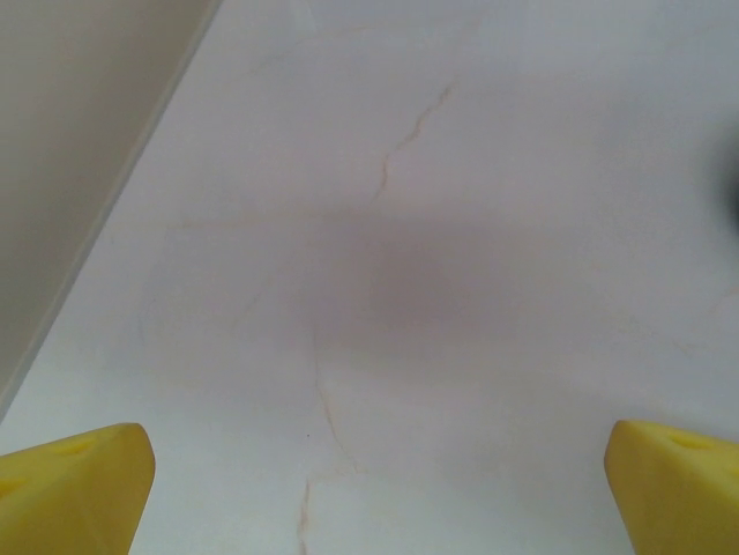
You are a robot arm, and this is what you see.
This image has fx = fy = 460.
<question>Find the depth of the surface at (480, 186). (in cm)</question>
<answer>About 26.3 cm</answer>
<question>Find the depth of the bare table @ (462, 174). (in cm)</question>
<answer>About 26.9 cm</answer>
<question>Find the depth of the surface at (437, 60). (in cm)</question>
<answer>About 30.6 cm</answer>
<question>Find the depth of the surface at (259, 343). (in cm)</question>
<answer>About 25.4 cm</answer>
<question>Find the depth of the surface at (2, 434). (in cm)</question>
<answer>About 26.4 cm</answer>
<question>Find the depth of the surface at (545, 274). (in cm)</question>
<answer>About 23.6 cm</answer>
